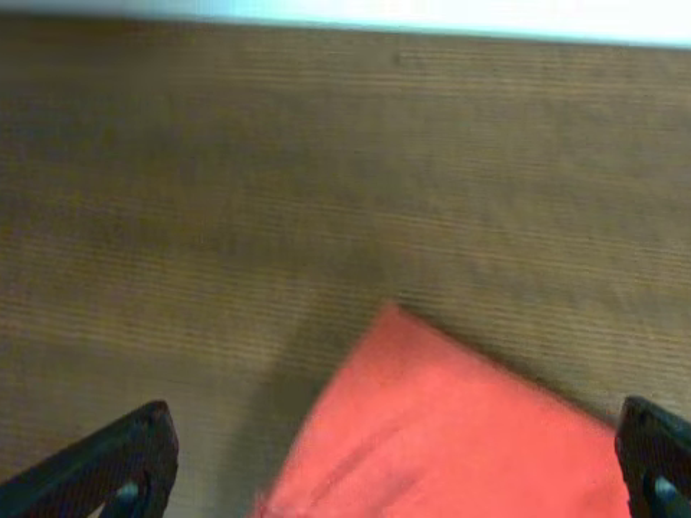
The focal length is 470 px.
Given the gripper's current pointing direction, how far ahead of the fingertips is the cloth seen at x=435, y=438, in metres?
roughly 0.047 metres
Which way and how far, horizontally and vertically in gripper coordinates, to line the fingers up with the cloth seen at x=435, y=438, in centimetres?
1.3 centimetres right / 5.5 centimetres down
